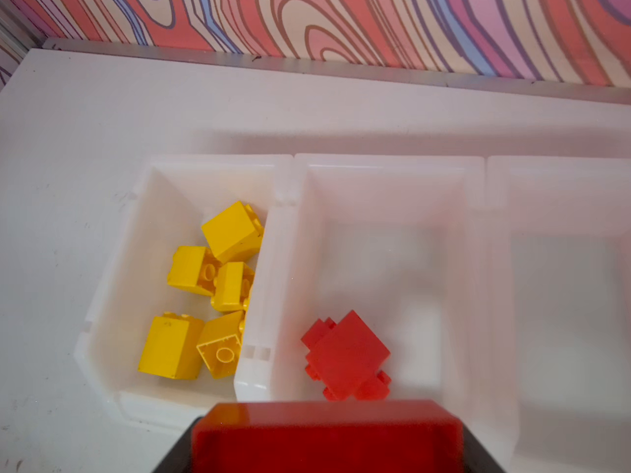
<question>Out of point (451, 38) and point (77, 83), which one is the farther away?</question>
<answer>point (77, 83)</answer>
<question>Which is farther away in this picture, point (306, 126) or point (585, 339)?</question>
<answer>point (306, 126)</answer>
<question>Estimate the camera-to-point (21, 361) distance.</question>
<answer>30 centimeters</answer>
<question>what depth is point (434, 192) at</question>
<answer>22 centimeters</answer>
